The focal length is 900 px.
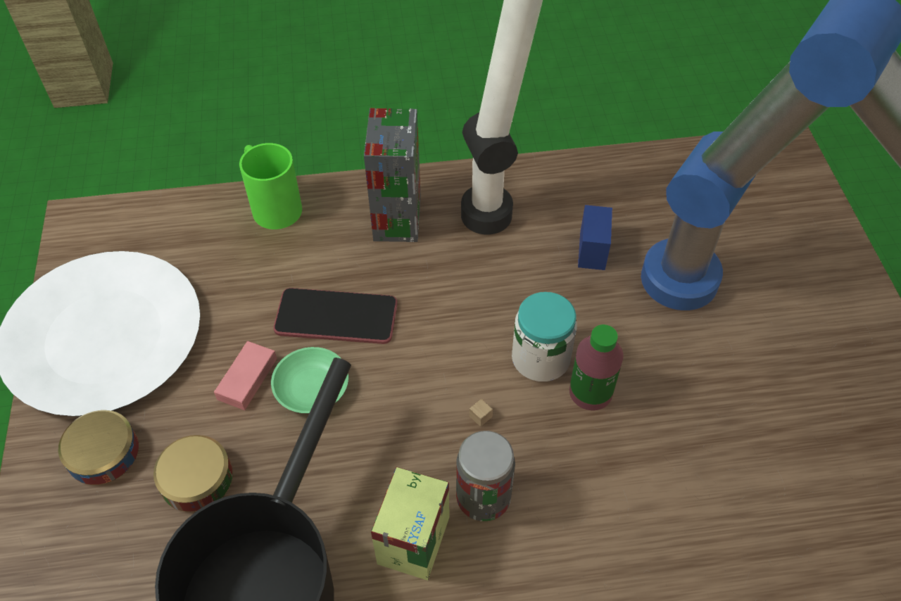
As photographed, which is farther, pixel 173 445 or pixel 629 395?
pixel 629 395

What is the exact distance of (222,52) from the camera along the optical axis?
2.487 metres

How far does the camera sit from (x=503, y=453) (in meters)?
0.956

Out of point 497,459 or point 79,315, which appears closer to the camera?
point 497,459

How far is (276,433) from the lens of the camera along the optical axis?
1.094 meters

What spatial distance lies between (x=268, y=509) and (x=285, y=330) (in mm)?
277

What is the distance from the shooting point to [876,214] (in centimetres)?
212.5

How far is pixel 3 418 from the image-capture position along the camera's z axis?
1807 millimetres

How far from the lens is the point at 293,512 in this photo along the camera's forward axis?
3.115 ft

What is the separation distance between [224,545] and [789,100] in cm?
76.9

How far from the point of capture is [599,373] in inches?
41.00

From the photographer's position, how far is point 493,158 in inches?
45.80

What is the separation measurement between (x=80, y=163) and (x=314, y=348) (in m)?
1.381

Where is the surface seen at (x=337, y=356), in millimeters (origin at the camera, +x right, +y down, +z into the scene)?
(-143, 71, 1136)

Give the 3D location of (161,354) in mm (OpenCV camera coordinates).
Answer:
(-371, 69, 1151)

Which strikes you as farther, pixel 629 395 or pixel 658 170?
pixel 658 170

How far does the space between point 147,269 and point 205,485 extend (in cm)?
35.6

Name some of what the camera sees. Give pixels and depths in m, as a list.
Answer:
- box (411, 523): 0.925 m
- jar (544, 336): 1.057 m
